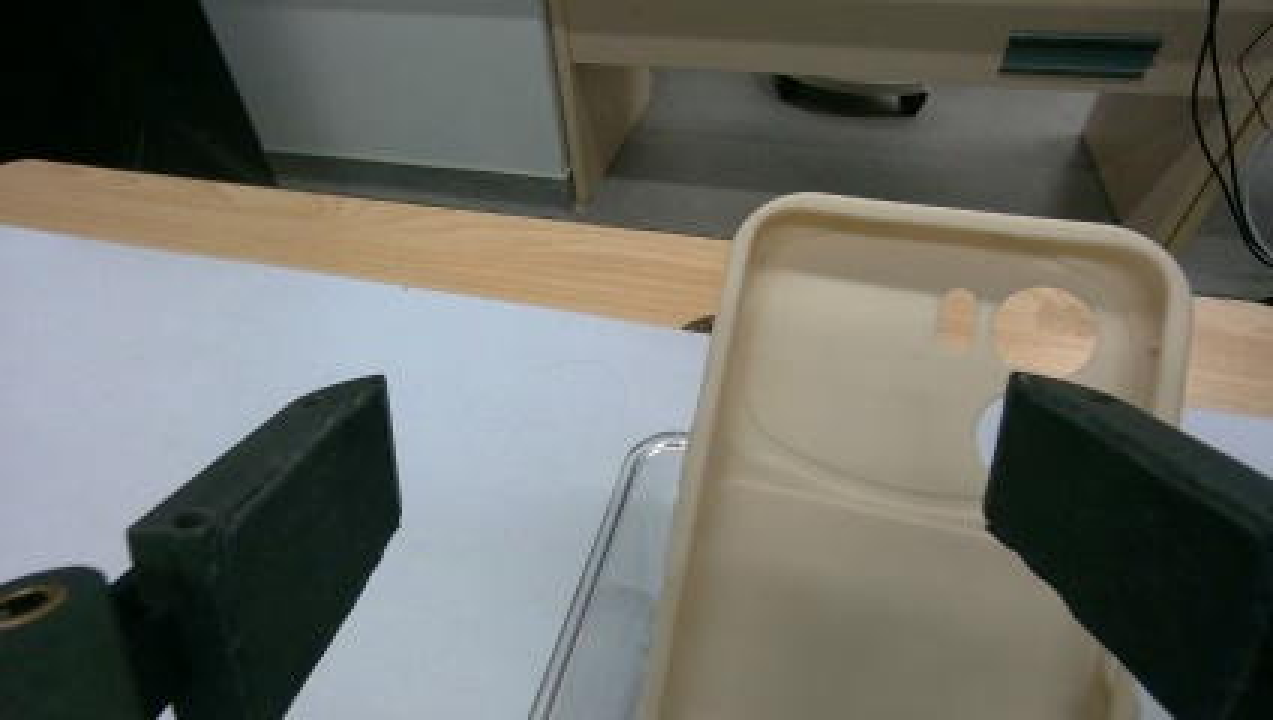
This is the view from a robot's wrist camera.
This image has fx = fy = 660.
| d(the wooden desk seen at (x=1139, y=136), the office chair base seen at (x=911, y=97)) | 54.1 centimeters |
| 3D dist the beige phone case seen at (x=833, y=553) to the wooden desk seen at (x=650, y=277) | 22.2 centimeters |
